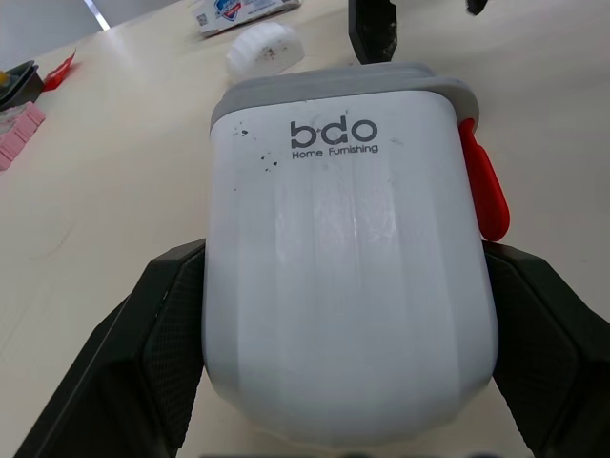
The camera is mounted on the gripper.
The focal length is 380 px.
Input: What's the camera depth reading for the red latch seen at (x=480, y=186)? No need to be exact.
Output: Roughly 10 centimeters.
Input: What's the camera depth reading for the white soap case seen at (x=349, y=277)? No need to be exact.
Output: Roughly 7 centimeters.
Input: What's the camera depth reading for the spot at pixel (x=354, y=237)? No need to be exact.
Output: Roughly 8 centimeters.
